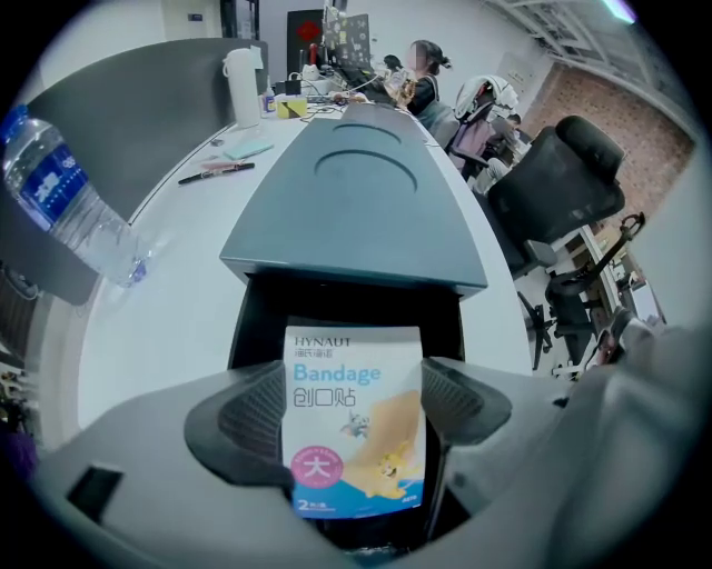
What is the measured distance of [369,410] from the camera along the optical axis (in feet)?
0.258

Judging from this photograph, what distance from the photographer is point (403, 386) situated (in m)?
0.088

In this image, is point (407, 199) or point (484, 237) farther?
point (484, 237)

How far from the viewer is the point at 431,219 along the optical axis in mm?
99

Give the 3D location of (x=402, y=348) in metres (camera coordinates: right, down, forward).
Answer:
(0.027, 0.039, 0.094)

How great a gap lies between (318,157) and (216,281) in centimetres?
14.5

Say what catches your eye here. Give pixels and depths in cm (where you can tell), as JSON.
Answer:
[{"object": "water bottle", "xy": [61, 207]}, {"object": "dark teal container", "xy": [356, 211], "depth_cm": 9.2}]

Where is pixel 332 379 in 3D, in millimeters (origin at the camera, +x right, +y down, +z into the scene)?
(-13, 52, 83)

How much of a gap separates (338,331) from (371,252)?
4.8 cm

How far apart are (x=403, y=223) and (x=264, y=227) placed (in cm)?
7.7

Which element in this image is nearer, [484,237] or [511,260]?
[484,237]

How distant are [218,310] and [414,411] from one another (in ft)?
0.574

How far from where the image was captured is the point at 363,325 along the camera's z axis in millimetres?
111

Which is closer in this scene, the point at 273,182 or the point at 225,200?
the point at 273,182

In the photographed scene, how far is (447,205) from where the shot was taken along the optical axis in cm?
10.9

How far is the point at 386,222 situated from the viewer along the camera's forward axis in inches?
3.61

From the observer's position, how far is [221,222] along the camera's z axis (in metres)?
0.160

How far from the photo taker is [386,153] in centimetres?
13.0
